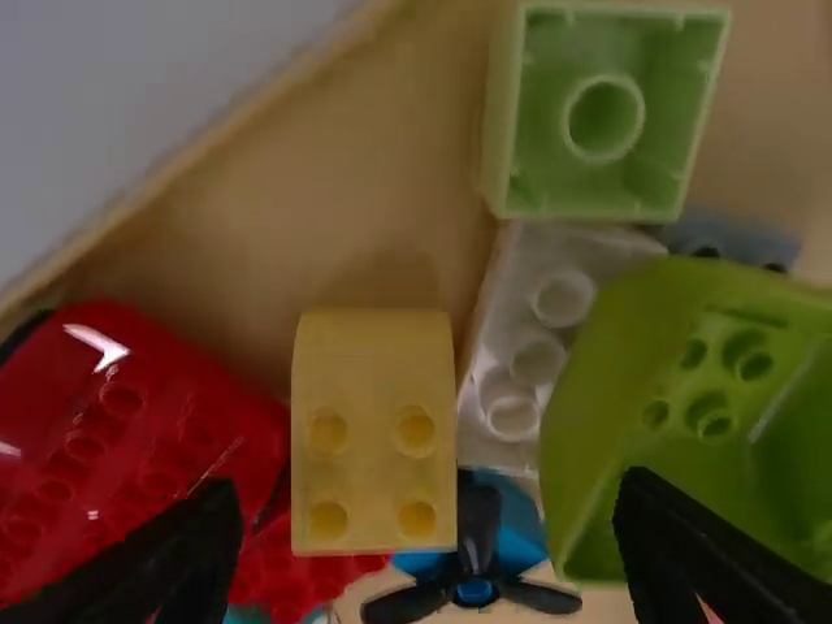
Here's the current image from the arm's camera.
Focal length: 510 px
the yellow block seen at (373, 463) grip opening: 3.3 centimeters
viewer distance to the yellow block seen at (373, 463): 10.1 centimeters
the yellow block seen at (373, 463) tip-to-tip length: 5.1 centimeters
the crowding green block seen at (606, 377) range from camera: 10.0 centimeters
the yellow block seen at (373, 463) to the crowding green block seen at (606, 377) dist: 4.9 centimeters
